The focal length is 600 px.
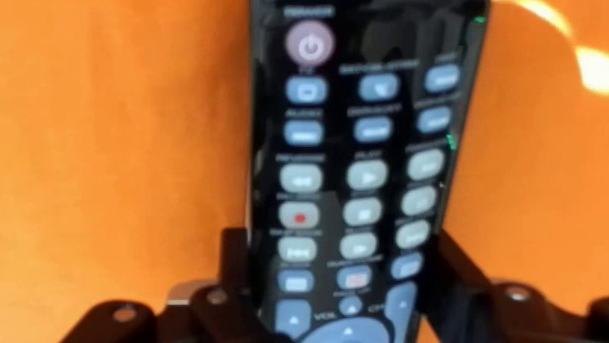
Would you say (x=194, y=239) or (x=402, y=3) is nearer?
(x=402, y=3)

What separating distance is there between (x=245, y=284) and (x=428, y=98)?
0.182 ft

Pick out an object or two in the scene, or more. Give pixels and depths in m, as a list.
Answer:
- black remote [353, 158]: 0.130 m

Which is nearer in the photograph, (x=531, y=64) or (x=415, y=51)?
(x=415, y=51)

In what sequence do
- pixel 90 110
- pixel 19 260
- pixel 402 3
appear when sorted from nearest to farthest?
pixel 402 3
pixel 90 110
pixel 19 260

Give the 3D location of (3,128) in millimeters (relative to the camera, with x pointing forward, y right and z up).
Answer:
(168, -89, 13)

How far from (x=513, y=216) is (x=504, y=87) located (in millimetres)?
48

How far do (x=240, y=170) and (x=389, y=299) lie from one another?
0.06 m

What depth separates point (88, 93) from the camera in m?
0.17

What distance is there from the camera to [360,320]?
15.4 cm

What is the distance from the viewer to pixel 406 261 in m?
0.15

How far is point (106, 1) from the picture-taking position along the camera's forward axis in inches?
6.19

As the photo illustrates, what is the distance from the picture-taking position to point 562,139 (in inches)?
8.17

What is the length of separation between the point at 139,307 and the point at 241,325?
0.070ft

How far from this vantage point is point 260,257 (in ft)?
0.47

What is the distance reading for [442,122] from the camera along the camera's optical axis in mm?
134

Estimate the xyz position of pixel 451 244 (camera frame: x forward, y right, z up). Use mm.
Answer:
(158, 37, -19)

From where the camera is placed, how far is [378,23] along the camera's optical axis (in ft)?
0.39
